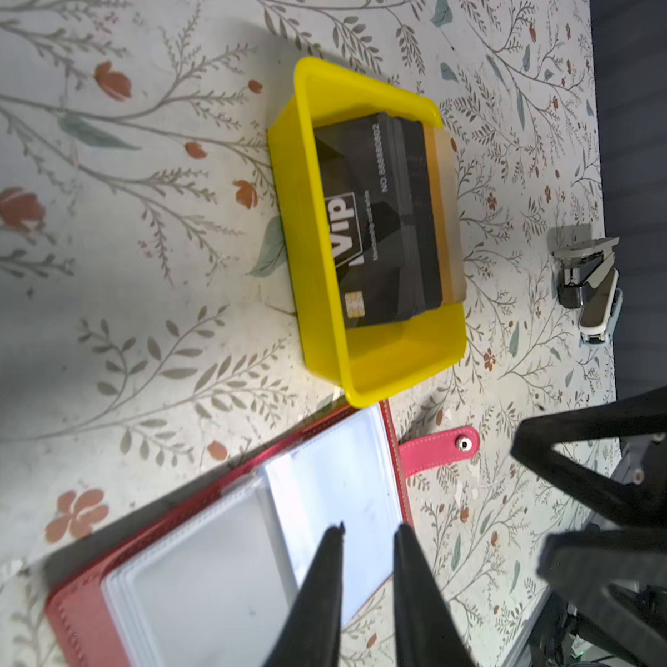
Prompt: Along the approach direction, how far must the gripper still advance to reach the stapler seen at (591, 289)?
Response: approximately 32.8 cm

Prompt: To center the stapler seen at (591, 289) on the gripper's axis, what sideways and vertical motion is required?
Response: right by 25.1 cm, down by 5.8 cm

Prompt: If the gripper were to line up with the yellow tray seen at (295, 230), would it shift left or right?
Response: left

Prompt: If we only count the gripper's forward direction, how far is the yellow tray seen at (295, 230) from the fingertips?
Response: approximately 10.2 cm

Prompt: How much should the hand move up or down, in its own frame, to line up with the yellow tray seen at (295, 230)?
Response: up by 5.2 cm

